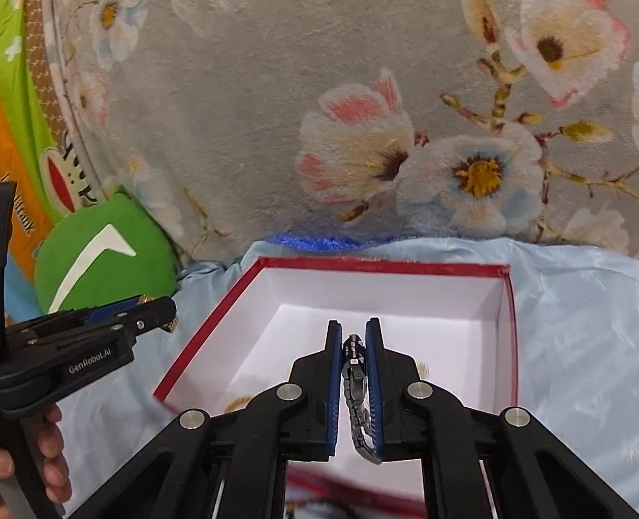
By my estimate, the surface at (286, 281) is 445 mm from the camera.
Between the surface at (286, 281) and the surface at (599, 169), the distance is 471 mm.
Seen from the camera, of the surface at (282, 234) and the surface at (443, 227) the further one is the surface at (282, 234).
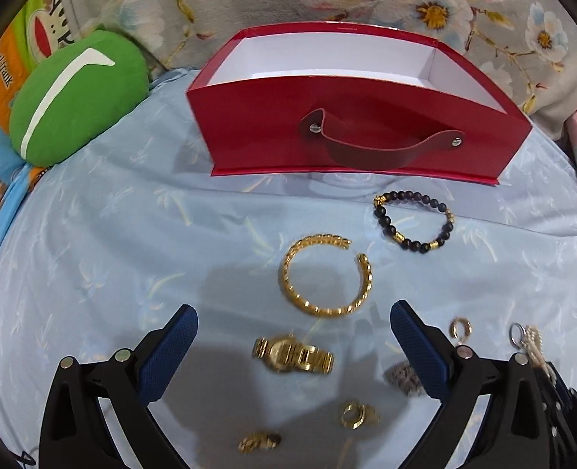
By my estimate, the gold watch at (293, 354) is 112 mm from the camera.
Between the gold watch at (293, 354) and the open red box at (352, 112), the distance is 162 mm.
Seen from the camera, of the surface at (416, 51) and the surface at (329, 275) the further one is the surface at (416, 51).
